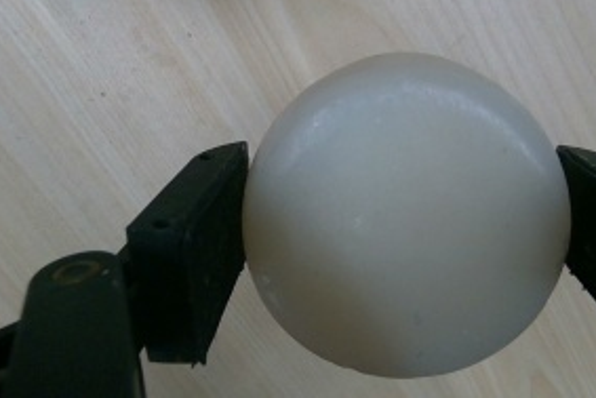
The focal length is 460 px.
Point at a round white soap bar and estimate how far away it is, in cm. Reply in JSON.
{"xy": [407, 213], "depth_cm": 7.7}
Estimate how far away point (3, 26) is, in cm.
17.6
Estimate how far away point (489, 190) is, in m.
0.077
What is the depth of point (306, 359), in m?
0.224
